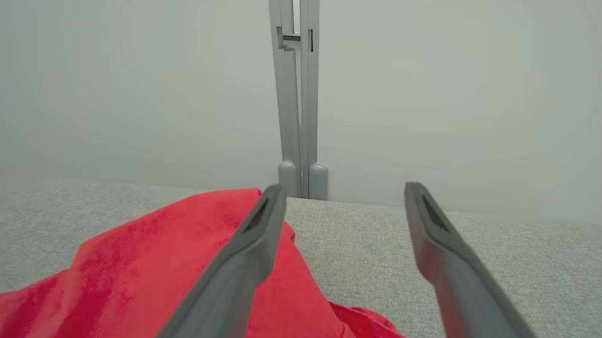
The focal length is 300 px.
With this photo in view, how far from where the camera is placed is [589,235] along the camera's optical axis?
0.961 feet

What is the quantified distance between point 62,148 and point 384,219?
0.797 m

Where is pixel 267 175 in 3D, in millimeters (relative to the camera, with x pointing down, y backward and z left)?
(14, -682, 72)

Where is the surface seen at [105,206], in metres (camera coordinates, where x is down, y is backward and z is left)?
(0.042, -0.358, 0.218)

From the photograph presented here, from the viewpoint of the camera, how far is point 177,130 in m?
0.663

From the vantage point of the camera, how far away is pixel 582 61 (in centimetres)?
42.3

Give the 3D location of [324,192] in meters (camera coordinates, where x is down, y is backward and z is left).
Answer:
(0.052, -0.672, -0.053)

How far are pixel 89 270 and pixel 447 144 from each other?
556 millimetres

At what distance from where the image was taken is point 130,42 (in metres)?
0.572

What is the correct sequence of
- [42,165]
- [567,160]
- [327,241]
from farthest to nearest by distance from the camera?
[42,165], [567,160], [327,241]

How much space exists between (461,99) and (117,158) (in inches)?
29.78

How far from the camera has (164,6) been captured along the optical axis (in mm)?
522

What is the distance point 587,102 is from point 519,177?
17.5 centimetres

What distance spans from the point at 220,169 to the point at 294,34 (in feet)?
1.132

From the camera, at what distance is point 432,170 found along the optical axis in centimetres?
58.9

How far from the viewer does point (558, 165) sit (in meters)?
0.524

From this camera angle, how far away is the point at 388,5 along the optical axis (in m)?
0.448

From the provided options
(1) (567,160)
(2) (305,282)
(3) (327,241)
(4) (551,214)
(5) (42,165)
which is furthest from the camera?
(5) (42,165)

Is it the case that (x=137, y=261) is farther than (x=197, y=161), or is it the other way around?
(x=197, y=161)

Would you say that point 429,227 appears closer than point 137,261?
Yes

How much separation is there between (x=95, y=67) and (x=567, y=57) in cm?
84.5

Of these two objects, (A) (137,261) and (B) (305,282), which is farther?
(A) (137,261)

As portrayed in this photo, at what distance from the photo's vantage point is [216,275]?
74mm
